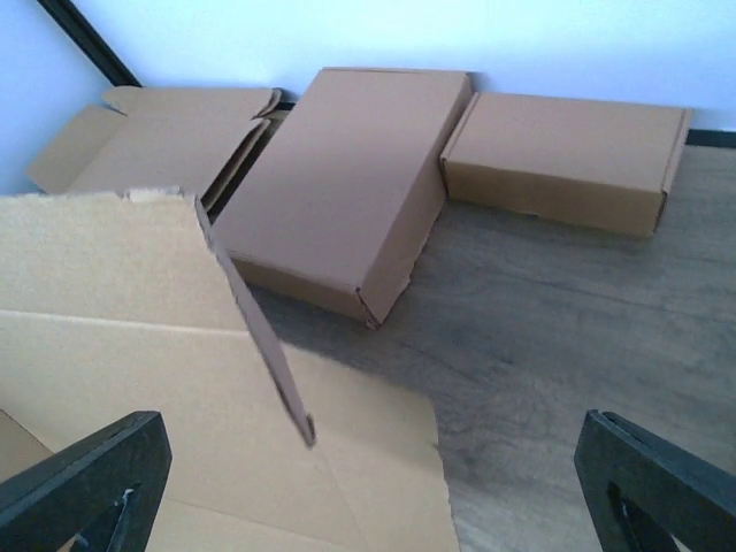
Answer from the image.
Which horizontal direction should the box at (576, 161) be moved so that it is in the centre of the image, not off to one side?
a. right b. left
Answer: b
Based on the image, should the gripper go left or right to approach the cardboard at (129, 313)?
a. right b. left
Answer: b
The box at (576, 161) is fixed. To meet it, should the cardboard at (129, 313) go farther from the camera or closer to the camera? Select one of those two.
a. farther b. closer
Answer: a
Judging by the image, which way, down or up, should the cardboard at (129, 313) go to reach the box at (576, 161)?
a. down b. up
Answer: b
